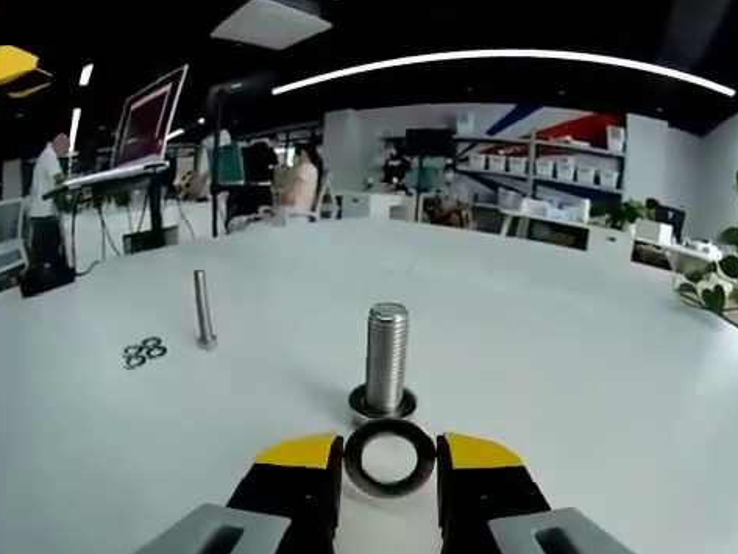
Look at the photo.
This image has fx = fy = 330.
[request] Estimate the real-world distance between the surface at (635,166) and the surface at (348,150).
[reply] 502.0 centimetres
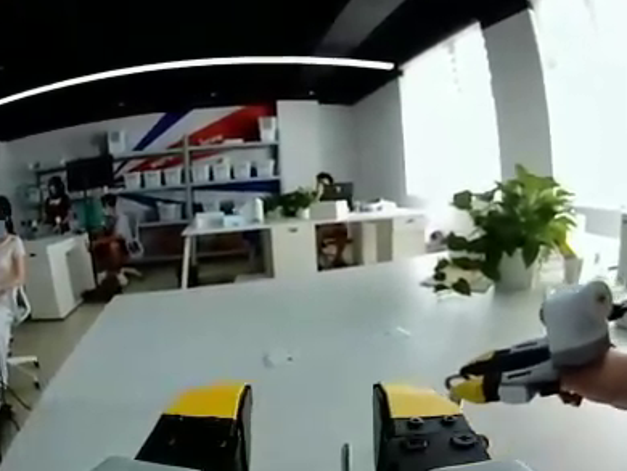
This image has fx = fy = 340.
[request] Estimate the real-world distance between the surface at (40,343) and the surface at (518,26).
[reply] 506.0 centimetres
